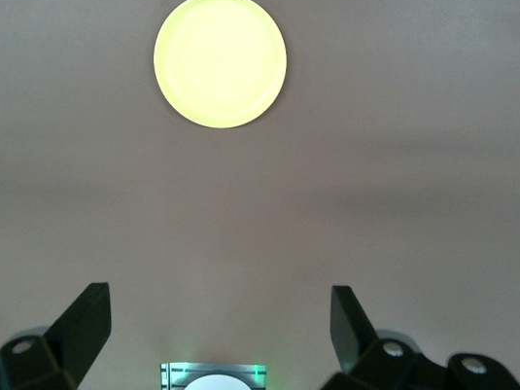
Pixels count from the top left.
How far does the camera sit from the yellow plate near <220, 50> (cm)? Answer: 53.7 cm
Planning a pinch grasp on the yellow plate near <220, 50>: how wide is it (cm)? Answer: 18.8 cm
